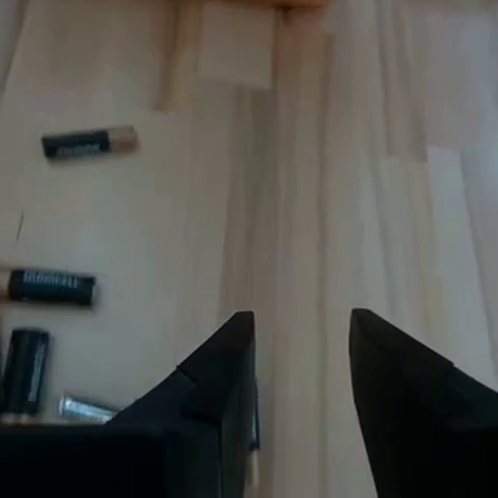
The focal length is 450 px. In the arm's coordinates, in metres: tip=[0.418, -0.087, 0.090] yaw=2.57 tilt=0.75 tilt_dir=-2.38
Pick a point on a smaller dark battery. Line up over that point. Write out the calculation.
Smaller dark battery: pixel (31, 339)
Going straight down, the gripper lands at: (224, 371)
Error right in the image ≈ -0.078 m
Error up in the image ≈ 0.008 m
Image right, in the arm's axes = (cos(yaw), sin(yaw)) = (cos(2.57), sin(2.57)) = (-0.841, 0.541)
Image up, in the arm's axes = (-sin(yaw), cos(yaw)) = (-0.541, -0.841)
Move = error right × image right + error up × image up = -0.078 × (-0.841, 0.541) + 0.008 × (-0.541, -0.841) = (0.061, -0.049) m
Target = tip + move = (0.418, -0.087) + (0.061, -0.049) = (0.479, -0.136) m
Distance to move = √(0.061² + (-0.049)²) = 0.078 m
Already lined up (within 0.02 m)? 0.078 ≥ 0.02, so no
